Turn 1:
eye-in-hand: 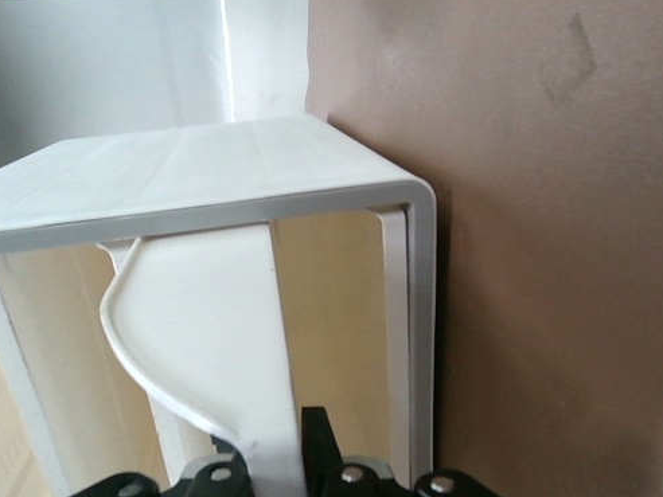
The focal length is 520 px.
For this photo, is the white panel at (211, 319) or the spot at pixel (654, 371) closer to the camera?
Between the white panel at (211, 319) and the spot at pixel (654, 371), the lens is nearest to the spot at pixel (654, 371).
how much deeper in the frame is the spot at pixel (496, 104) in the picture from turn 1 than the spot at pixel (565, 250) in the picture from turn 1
Relative to the camera, the spot at pixel (496, 104) in the picture from turn 1 is deeper than the spot at pixel (565, 250) in the picture from turn 1 by 3.6 cm.
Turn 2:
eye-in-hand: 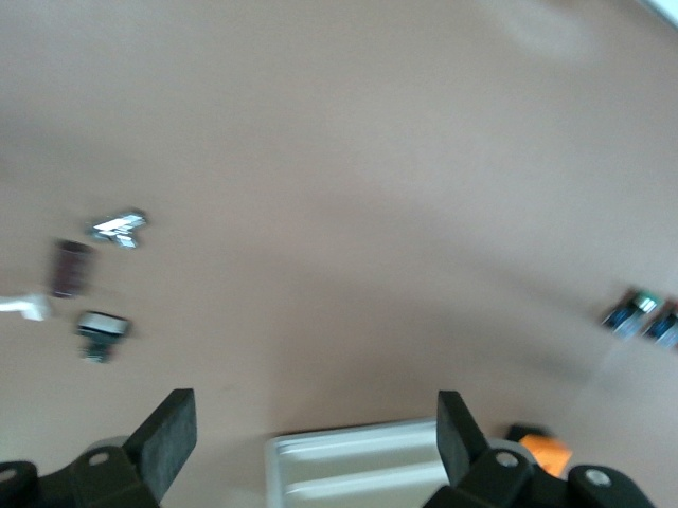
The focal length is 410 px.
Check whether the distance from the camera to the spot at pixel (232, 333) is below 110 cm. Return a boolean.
true
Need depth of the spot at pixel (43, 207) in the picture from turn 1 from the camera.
From where the picture was taken, the spot at pixel (43, 207) in the picture from turn 1 is about 25.9 cm away.
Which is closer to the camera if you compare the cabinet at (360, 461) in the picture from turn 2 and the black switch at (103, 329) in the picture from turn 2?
Comparing how far the cabinet at (360, 461) in the picture from turn 2 and the black switch at (103, 329) in the picture from turn 2 are from the camera, the nearer is the black switch.
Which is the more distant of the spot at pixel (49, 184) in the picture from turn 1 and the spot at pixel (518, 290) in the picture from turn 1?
Of the spot at pixel (49, 184) in the picture from turn 1 and the spot at pixel (518, 290) in the picture from turn 1, the more remote from the camera is the spot at pixel (49, 184) in the picture from turn 1.
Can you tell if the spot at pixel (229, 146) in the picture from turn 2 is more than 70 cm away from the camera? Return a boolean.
false
